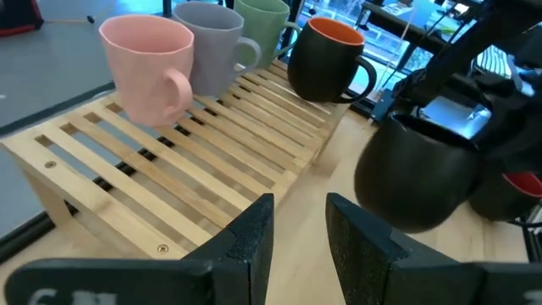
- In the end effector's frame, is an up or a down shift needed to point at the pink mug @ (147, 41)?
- up
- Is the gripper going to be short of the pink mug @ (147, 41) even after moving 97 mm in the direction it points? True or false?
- true
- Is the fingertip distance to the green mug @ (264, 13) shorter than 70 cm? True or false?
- true
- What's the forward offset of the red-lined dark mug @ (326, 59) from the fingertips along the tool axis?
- 30.1 cm
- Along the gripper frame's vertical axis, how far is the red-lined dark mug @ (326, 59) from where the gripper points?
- up by 5.1 cm
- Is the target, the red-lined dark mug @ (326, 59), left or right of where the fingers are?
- right
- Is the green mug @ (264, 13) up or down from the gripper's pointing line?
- up
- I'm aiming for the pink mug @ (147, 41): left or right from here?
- left
